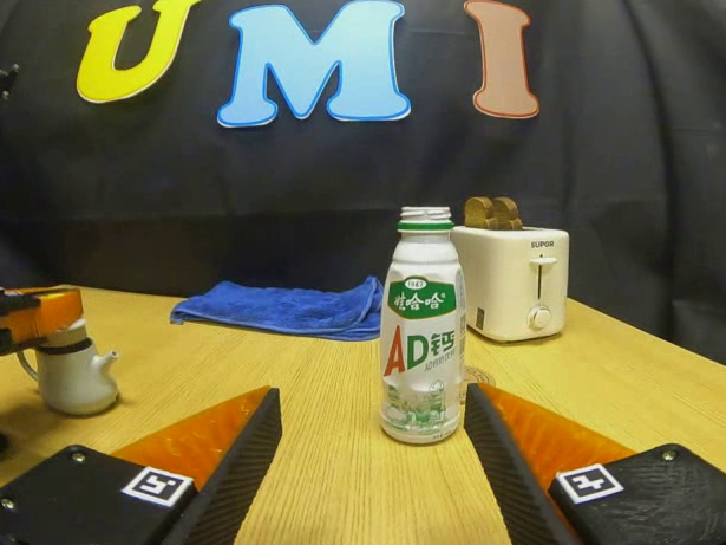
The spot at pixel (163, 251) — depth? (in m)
0.663 m

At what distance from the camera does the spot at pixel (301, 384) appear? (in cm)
37.0 cm

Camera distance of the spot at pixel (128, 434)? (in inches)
9.4 in

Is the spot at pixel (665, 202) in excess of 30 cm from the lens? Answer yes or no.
Yes

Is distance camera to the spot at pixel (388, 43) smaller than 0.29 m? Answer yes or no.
No

